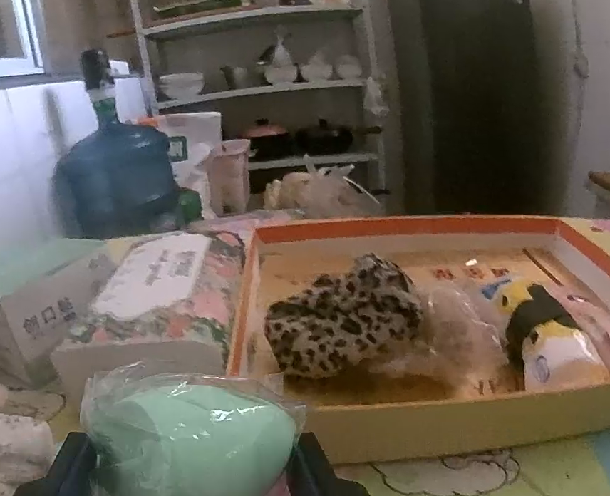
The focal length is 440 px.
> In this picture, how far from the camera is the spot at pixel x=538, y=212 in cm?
194.5
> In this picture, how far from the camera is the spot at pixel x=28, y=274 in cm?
23.4
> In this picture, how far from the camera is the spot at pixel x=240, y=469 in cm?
8.7
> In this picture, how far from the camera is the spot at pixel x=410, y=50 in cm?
185.0
